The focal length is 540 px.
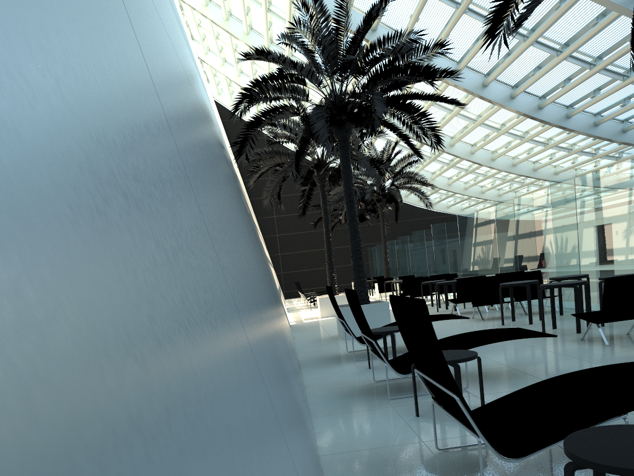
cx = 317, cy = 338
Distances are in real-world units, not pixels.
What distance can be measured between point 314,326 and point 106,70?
1343 centimetres

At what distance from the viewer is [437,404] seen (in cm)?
365

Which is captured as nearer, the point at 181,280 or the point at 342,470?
the point at 181,280

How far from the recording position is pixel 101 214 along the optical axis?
2.14 feet

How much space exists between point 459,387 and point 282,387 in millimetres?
2205

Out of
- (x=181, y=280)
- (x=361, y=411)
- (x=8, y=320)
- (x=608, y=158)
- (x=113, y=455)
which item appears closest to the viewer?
(x=8, y=320)

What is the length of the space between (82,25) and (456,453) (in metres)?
3.42

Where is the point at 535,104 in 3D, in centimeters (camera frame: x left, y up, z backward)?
(-685, 734, -1695)

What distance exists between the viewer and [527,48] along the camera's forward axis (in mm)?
14026

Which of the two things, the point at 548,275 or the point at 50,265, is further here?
the point at 548,275

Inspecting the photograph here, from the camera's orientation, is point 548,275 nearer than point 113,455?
No

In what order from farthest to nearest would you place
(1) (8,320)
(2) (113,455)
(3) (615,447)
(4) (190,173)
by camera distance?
(3) (615,447) > (4) (190,173) > (2) (113,455) > (1) (8,320)

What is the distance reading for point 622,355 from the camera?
630 cm

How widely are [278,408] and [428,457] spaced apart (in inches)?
76.8

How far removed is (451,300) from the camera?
13.4 meters

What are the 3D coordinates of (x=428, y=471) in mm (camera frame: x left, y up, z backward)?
(-722, -862, -3506)

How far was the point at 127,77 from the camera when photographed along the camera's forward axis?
1241 millimetres

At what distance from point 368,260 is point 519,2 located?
23663 millimetres

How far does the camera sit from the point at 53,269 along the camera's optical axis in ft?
1.49

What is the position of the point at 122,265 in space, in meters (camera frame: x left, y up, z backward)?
(0.24, 0.09, -0.66)

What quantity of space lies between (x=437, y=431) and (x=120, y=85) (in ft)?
12.1

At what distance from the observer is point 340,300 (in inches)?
662

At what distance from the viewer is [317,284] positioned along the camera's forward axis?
35823 millimetres
